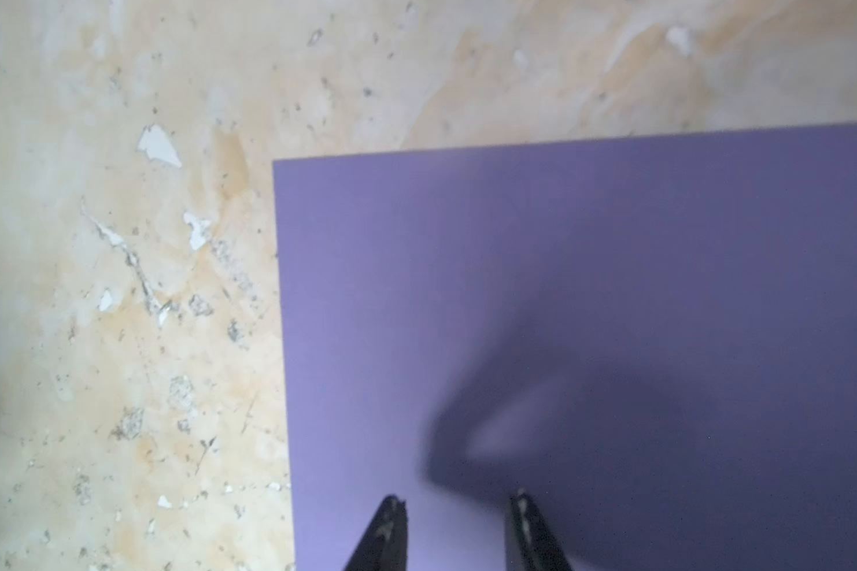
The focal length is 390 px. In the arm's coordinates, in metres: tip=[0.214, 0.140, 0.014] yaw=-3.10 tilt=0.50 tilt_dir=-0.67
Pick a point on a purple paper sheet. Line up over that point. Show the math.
Purple paper sheet: pixel (642, 329)
Going straight down, the gripper lands at: (458, 496)
Error right in the picture ≈ 0.040 m
Error up in the picture ≈ 0.045 m
Picture right, in the arm's axes = (cos(yaw), sin(yaw)) = (cos(-3.10), sin(-3.10)) = (-0.999, -0.042)
Picture up, in the arm's axes = (-sin(yaw), cos(yaw)) = (0.042, -0.999)
Move = error right × picture right + error up × picture up = 0.040 × (-0.999, -0.042) + 0.045 × (0.042, -0.999) = (-0.038, -0.047) m
Target = tip + move = (0.214, 0.140) + (-0.038, -0.047) = (0.176, 0.093) m
Distance to move = √((-0.038)² + (-0.047)²) = 0.060 m
Lined up already (within 0.02 m)? 0.060 ≥ 0.02, so no
